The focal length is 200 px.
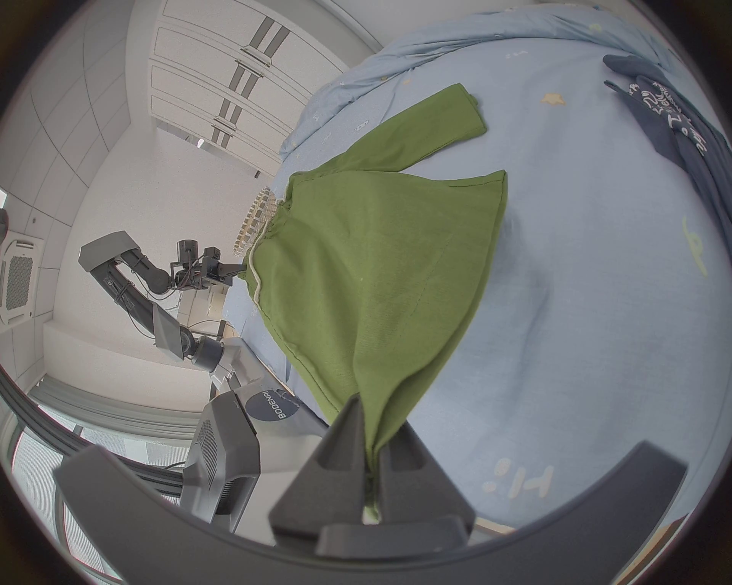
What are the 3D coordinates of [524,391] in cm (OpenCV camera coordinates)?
(11.4, 7.0, 10.8)

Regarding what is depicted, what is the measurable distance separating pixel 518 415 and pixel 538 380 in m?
0.029

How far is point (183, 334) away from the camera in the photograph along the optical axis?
1.191ft

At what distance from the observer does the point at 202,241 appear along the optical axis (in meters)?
2.519

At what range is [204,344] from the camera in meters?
0.406

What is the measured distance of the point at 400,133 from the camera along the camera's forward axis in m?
0.251

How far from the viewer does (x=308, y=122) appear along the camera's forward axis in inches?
29.57

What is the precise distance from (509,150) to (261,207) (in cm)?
61.3

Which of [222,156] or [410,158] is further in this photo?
[222,156]

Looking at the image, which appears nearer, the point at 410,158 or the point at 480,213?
the point at 480,213

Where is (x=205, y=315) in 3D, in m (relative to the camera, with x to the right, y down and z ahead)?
(-2.211, 0.304, 2.276)

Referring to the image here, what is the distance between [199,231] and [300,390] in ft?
11.469

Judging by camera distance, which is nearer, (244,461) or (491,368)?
(491,368)

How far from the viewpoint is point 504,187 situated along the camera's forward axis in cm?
14.8

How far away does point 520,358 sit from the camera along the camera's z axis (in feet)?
0.385

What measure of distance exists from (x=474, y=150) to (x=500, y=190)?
8.6 cm

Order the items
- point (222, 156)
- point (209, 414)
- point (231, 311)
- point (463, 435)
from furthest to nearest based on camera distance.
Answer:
point (222, 156)
point (231, 311)
point (209, 414)
point (463, 435)

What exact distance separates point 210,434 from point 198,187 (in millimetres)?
3706

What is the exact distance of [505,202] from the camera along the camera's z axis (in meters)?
0.143

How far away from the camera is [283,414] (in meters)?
0.226

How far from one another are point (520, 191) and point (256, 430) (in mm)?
380

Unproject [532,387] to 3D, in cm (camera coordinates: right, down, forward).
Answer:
(11.8, 6.7, 10.5)

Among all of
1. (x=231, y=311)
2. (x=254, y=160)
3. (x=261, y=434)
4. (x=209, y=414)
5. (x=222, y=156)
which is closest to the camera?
(x=261, y=434)
